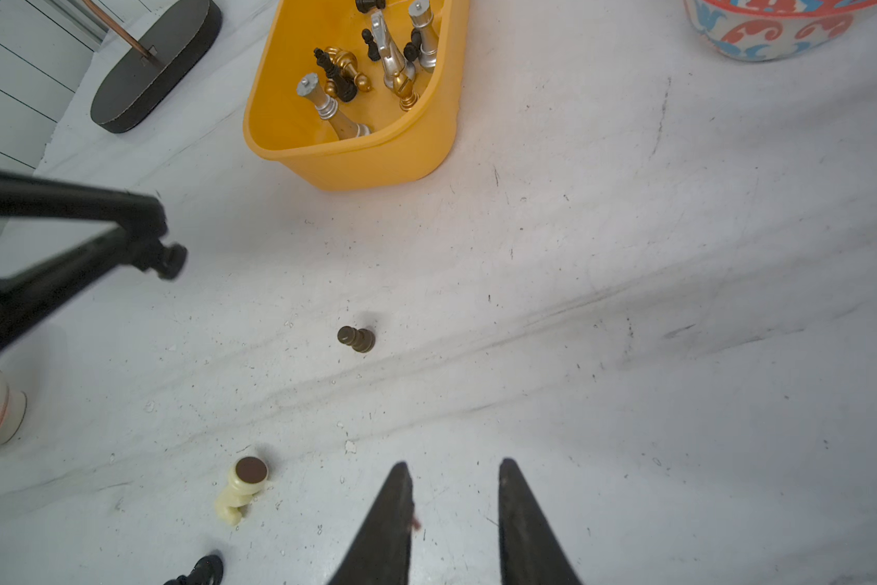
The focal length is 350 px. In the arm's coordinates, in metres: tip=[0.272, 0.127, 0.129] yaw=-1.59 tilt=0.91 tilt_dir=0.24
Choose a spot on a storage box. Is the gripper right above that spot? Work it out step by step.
Storage box: pixel (345, 168)
Where the gripper would land: (517, 461)
Error right in the image ≈ -0.104 m
Error up in the image ≈ 0.175 m
Image right, in the arm's axes = (cos(yaw), sin(yaw)) = (cos(-1.59), sin(-1.59)) = (-0.019, -1.000)
Image up, in the arm's axes = (-sin(yaw), cos(yaw)) = (1.000, -0.019)
Move = error right · image right + error up · image up = -0.104 · (-0.019, -1.000) + 0.175 · (1.000, -0.019) = (0.177, 0.101) m
Goal = tip + move = (0.272, 0.127) + (0.177, 0.101) = (0.449, 0.228) m
Distance to move = √(0.177² + 0.101²) = 0.204 m
Lined up (within 0.02 m)? 0.204 ≥ 0.02, so no
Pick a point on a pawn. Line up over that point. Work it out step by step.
Pawn: pixel (355, 339)
Where the gripper would land: (517, 461)
Error right in the image ≈ -0.099 m
Error up in the image ≈ 0.066 m
Image right, in the arm's axes = (cos(yaw), sin(yaw)) = (cos(-1.59), sin(-1.59)) = (-0.019, -1.000)
Image up, in the arm's axes = (-sin(yaw), cos(yaw)) = (1.000, -0.019)
Move = error right · image right + error up · image up = -0.099 · (-0.019, -1.000) + 0.066 · (1.000, -0.019) = (0.068, 0.098) m
Goal = tip + move = (0.272, 0.127) + (0.068, 0.098) = (0.340, 0.225) m
Distance to move = √(0.068² + 0.098²) = 0.119 m
Lined up to begin with (within 0.02 m)? 0.119 ≥ 0.02, so no
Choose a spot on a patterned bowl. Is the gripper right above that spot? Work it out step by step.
Patterned bowl: pixel (767, 27)
Where the gripper would land: (517, 461)
Error right in the image ≈ 0.147 m
Error up in the image ≈ 0.192 m
Image right, in the arm's axes = (cos(yaw), sin(yaw)) = (cos(-1.59), sin(-1.59)) = (-0.019, -1.000)
Image up, in the arm's axes = (-sin(yaw), cos(yaw)) = (1.000, -0.019)
Move = error right · image right + error up · image up = 0.147 · (-0.019, -1.000) + 0.192 · (1.000, -0.019) = (0.189, -0.151) m
Goal = tip + move = (0.272, 0.127) + (0.189, -0.151) = (0.461, -0.024) m
Distance to move = √(0.189² + (-0.151)²) = 0.242 m
Lined up (within 0.02 m)? 0.242 ≥ 0.02, so no
